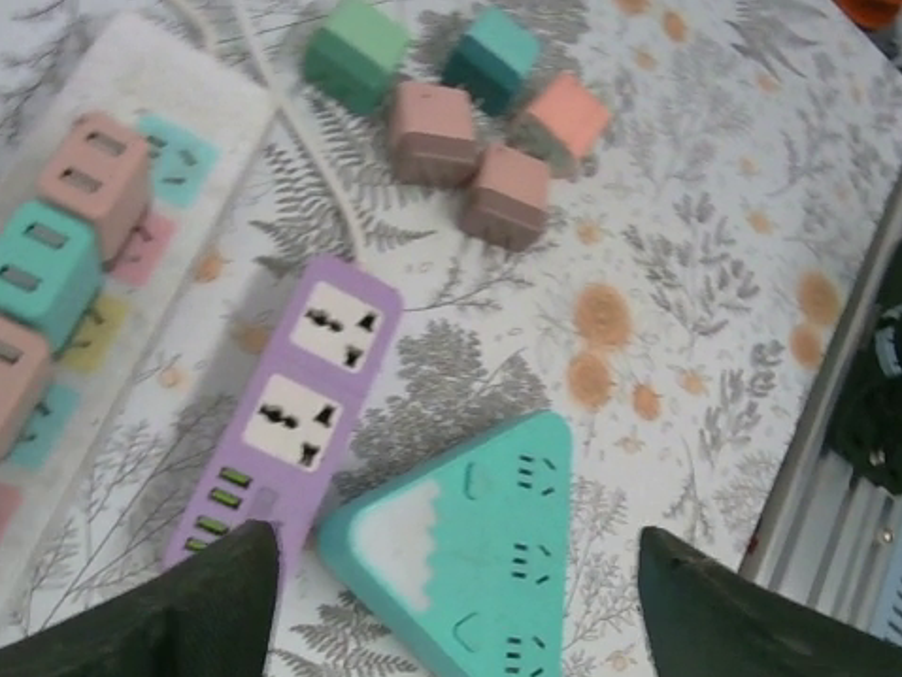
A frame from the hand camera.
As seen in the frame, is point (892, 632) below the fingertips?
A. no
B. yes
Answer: B
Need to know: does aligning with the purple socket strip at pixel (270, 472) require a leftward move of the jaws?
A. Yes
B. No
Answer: A
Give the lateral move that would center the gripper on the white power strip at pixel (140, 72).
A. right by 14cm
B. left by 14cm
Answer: B
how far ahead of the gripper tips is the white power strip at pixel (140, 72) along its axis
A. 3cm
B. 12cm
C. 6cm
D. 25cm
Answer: D
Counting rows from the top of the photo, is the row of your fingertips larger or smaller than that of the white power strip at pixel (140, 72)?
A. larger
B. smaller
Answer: A
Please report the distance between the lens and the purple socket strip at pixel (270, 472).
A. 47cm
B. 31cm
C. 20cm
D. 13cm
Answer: B
